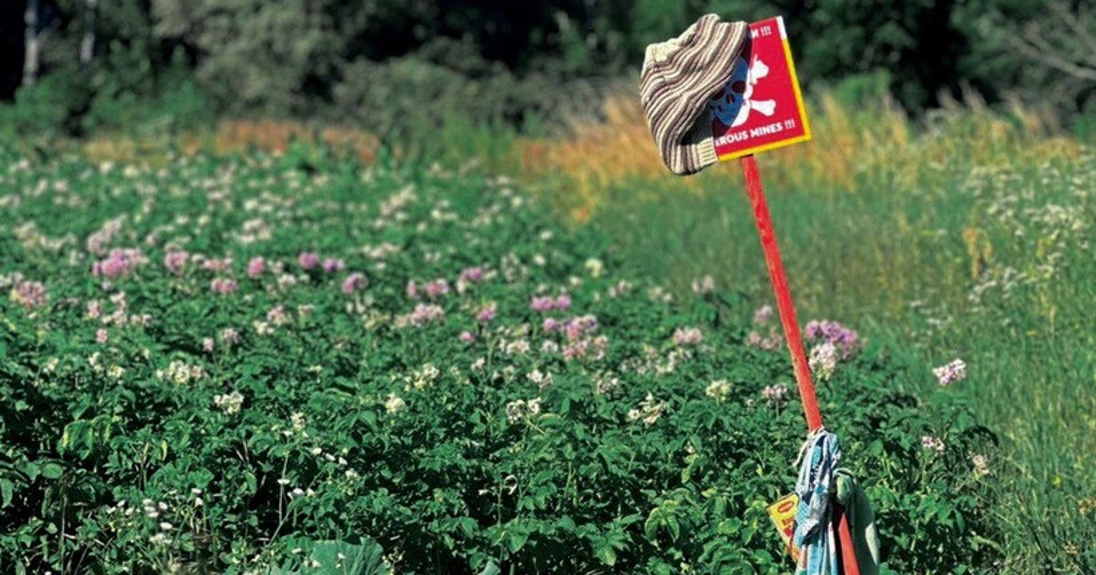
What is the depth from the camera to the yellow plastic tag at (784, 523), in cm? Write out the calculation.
Edges: (794, 494), (794, 561)
Real size across the view ≈ 18.6 cm
Size in pixels = 561 - 494 = 67 px
Focal length ≈ 3580 px
Distance from the camera = focal length × real size / size in pixels = 3580 × 18.6 / 67 = 993.9 cm
